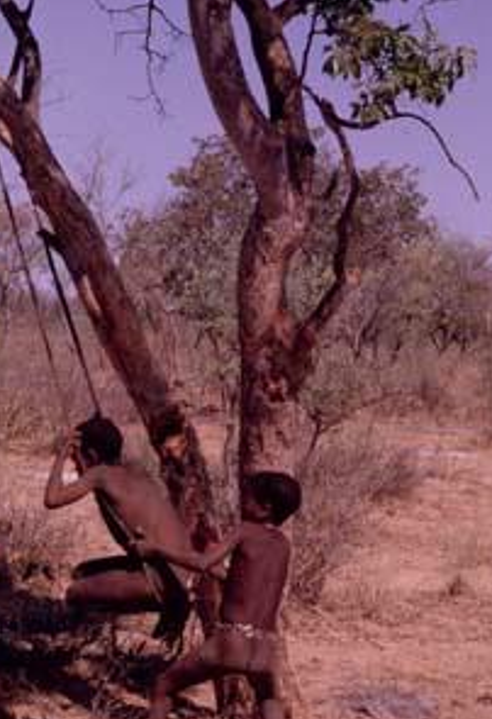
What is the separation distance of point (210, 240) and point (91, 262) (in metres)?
15.5

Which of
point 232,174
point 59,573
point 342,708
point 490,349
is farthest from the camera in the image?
point 490,349

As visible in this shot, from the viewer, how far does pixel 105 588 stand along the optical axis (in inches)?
255

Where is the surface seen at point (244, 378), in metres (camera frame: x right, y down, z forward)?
(-0.01, 0.10, 7.34)

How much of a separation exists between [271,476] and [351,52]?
6.43 feet

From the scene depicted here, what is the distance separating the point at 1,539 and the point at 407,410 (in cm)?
1718

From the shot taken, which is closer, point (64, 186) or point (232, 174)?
point (64, 186)

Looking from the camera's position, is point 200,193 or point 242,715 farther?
point 200,193

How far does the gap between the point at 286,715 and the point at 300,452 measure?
6.84 m

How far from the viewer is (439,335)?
106 feet

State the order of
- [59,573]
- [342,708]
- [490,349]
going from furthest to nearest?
[490,349] > [59,573] > [342,708]

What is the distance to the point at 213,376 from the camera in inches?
755

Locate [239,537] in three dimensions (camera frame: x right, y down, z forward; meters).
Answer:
(-0.03, 0.77, 6.42)

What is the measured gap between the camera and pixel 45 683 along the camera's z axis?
8150 millimetres

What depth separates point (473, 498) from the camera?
16.9 meters

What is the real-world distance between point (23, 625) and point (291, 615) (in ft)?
6.68

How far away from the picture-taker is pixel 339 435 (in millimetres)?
17868

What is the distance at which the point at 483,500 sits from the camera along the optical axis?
1676 cm

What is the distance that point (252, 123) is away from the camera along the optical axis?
6954mm

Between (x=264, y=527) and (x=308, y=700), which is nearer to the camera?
(x=264, y=527)

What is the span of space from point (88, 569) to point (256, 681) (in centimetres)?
94

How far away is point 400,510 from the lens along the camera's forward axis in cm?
1563

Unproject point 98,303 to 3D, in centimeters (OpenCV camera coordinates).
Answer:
(-73, -28, 728)
